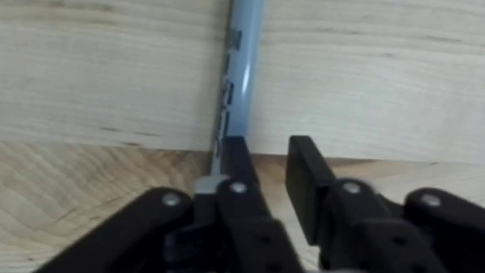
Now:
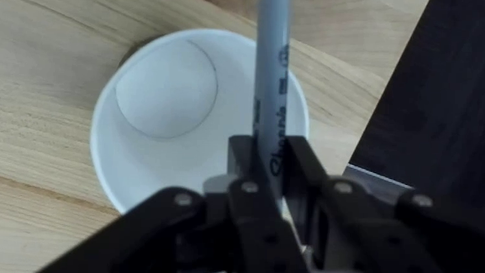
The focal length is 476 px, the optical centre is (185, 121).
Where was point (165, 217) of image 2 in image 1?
on the gripper
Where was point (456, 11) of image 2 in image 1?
out of view
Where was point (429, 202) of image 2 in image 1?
on the gripper
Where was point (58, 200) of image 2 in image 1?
out of view
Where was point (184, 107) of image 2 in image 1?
out of view
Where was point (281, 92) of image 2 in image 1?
moved
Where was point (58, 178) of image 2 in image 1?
out of view
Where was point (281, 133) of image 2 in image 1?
moved
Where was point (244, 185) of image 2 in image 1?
on the gripper
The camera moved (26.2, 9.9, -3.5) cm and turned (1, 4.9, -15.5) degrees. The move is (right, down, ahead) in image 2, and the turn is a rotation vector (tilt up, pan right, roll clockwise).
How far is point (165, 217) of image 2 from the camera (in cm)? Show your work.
Same point in image 1: it moves with the camera, so can't triangulate
Depth ≈ 11.2 cm
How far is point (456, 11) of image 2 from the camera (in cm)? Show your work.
Same point in image 1: out of view, so can't triangulate
Depth ≈ 129.0 cm
